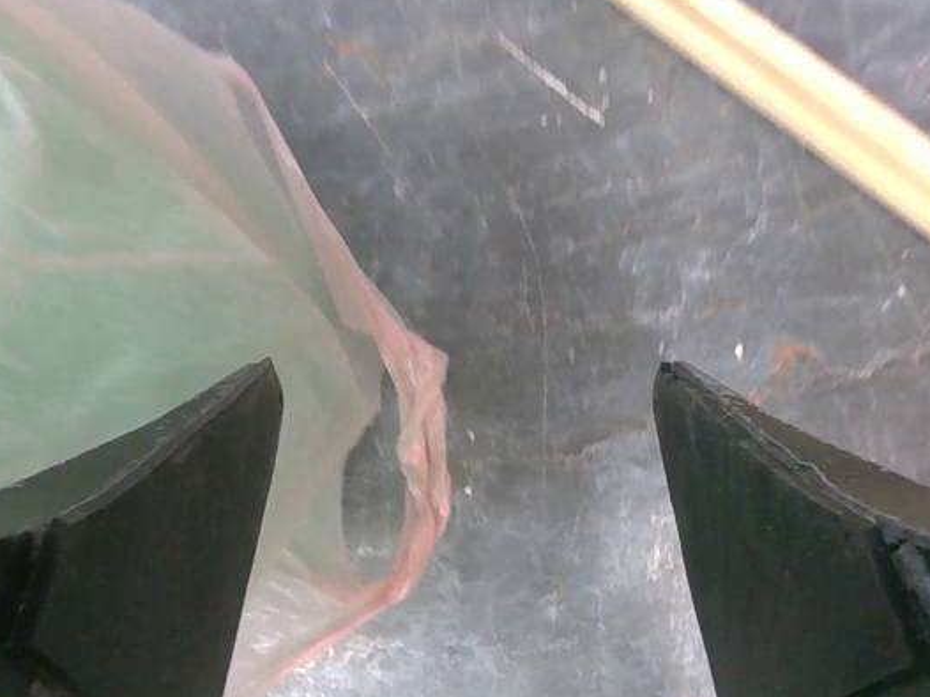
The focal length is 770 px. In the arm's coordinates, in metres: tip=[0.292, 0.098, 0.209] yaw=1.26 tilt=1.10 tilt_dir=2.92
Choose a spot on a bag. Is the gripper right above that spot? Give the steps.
Bag: at (32, 236)
Going straight down, the gripper lands at: (544, 418)
Offset right in the image ≈ -0.068 m
Offset up in the image ≈ 0.021 m
Image right, in the arm's axes = (cos(yaw), sin(yaw)) = (cos(1.26), sin(1.26)) = (0.306, 0.952)
Image up, in the arm's axes = (-sin(yaw), cos(yaw)) = (-0.952, 0.306)
Move = offset right · image right + offset up · image up = -0.068 · (0.306, 0.952) + 0.021 · (-0.952, 0.306) = (-0.041, -0.058) m
Goal = tip + move = (0.292, 0.098) + (-0.041, -0.058) = (0.251, 0.040) m
Distance to move = √((-0.041)² + (-0.058)²) = 0.071 m
Lined up (within 0.02 m)? 0.071 ≥ 0.02, so no
